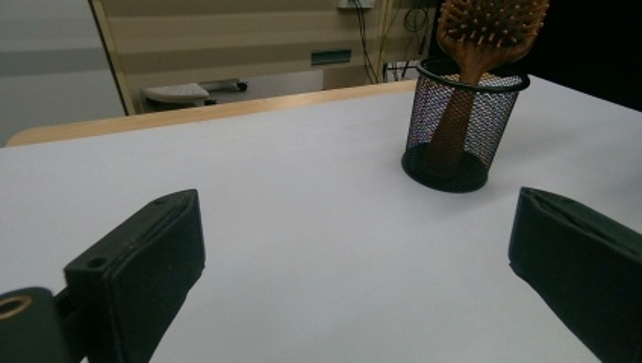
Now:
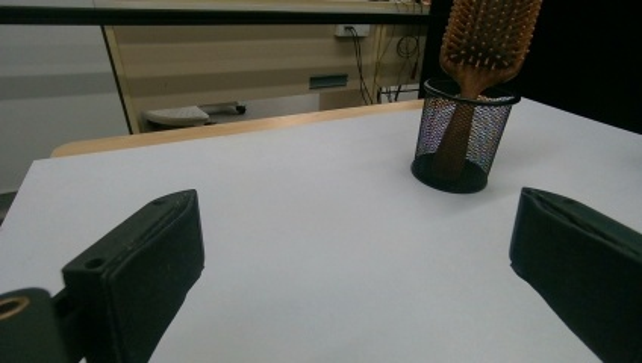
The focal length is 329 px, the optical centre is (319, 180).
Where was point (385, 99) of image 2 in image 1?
[391, 76]
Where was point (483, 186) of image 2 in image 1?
[482, 184]
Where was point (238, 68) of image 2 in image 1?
[236, 43]
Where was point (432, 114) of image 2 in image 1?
[424, 101]
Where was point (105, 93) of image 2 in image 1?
[97, 69]
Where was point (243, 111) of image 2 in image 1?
[244, 88]
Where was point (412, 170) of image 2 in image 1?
[403, 164]
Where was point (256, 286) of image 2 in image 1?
[202, 310]
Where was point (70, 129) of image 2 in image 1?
[62, 108]
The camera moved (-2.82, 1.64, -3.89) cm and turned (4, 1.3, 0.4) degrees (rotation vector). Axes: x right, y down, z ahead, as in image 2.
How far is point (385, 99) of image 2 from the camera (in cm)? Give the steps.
Same point in image 1: (391, 76)
Lens distortion: small
With the camera's turn undone = (391, 76) rotated by (-4, -1.3, -0.4) degrees = (381, 101)
Shift in x = 381 - 385 = -4 px, too small to triangulate
Estimated depth ~ 181.2 cm
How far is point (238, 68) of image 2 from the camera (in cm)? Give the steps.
Same point in image 1: (236, 43)
Lens distortion: small
With the camera's turn undone = (236, 43) rotated by (-4, -1.3, -0.4) degrees = (229, 69)
Shift in x = 229 - 238 = -9 px, too small to triangulate
Estimated depth ~ 140.0 cm
